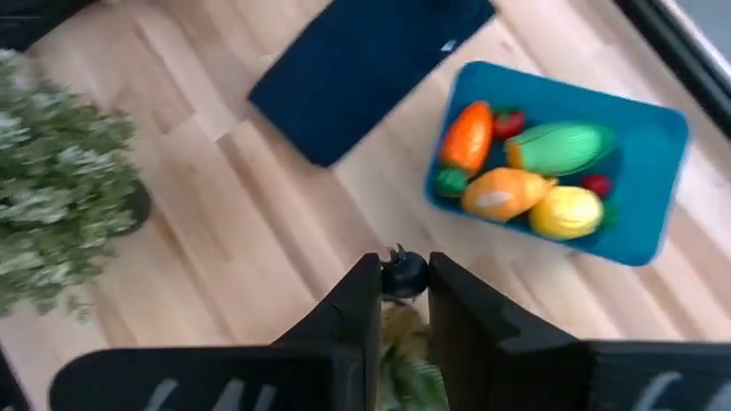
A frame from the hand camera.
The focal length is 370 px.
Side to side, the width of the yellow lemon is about 6.0 cm.
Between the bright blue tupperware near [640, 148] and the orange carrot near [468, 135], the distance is 15.3 cm.
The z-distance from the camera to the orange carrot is 33.1 cm.
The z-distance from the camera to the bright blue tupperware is 32.7 cm.
